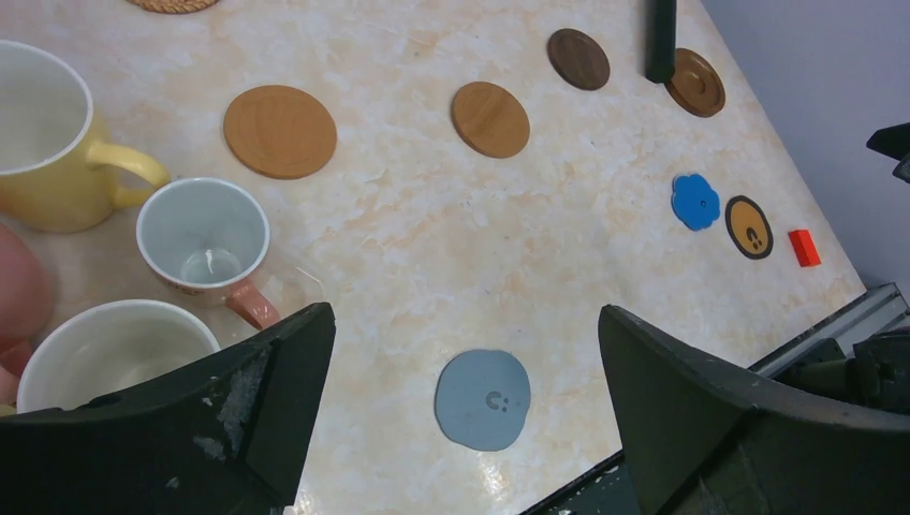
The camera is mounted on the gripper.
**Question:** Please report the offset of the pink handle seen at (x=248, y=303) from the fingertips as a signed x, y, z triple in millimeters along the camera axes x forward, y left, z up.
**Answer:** (130, 129, -8)

